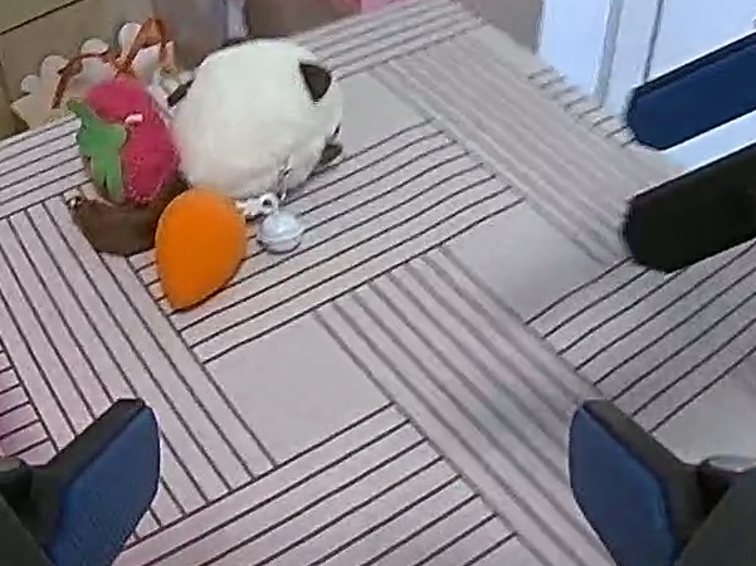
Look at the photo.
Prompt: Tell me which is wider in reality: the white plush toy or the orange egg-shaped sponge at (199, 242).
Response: white plush toy

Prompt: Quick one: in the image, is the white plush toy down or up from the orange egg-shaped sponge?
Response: up

